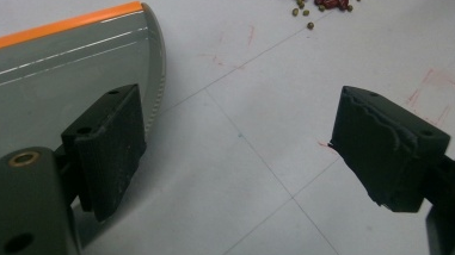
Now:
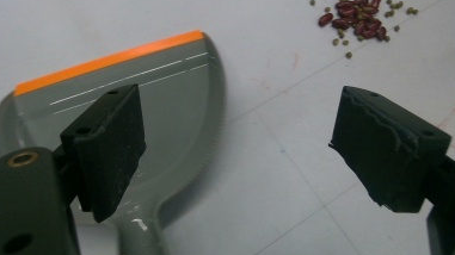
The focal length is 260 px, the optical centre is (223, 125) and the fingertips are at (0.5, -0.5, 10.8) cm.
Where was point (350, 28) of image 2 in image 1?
out of view
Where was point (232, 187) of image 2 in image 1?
[179, 183]
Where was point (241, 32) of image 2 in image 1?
[188, 3]
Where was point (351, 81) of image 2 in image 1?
[315, 53]
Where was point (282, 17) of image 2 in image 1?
out of view
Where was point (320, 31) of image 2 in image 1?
[278, 1]
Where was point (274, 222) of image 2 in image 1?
[233, 221]
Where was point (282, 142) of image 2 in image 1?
[239, 125]
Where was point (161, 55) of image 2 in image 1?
[95, 28]
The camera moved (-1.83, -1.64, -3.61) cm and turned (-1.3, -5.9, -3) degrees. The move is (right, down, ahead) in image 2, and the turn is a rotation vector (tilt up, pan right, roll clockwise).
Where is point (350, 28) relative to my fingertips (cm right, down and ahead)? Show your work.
Match in image 1: out of view, so can't triangulate
Depth by eye ≈ 24.3 cm
Right of the camera ≈ 12.0 cm
Down from the camera ≈ -9.2 cm
From the fingertips = (right, down, depth) - fingertips = (12.0, -9.2, 24.3) - (0.5, -0.5, 10.8) = (11.5, -8.7, 13.5) cm
Would the fingertips close on that exact spot? no
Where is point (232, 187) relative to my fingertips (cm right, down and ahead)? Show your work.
Match in image 1: (179, 183)
Lens distortion: small
Without the rotation = (179, 183) rotated by (1.3, 5.9, 3) degrees = (204, 175)
Shift in x = 204 - 232 = -28 px
Pixels from centre = 204 - 223 = -19 px
Depth = (focal length * move right - pixels from centre * move ahead) / shift = (260 * (-1.83) - (-19) * (-3.61)) / (-28) = (-475.8 - 68.59) / (-28) = -544.39 / (-28) = 19.4 cm
Right of the camera = (x - centre x) * depth / focal length = (232 - 223) * 19.4 / 260 = 0.7 cm
Down from the camera = (y - centre y) * depth / focal length = (187 - 125) * 19.4 / 260 = 4.6 cm
From the fingertips = (right, down, depth) - fingertips = (0.7, 4.6, 19.4) - (0.5, -0.5, 10.8) = (0.2, 5.1, 8.6) cm
Would the fingertips close on that exact spot? no
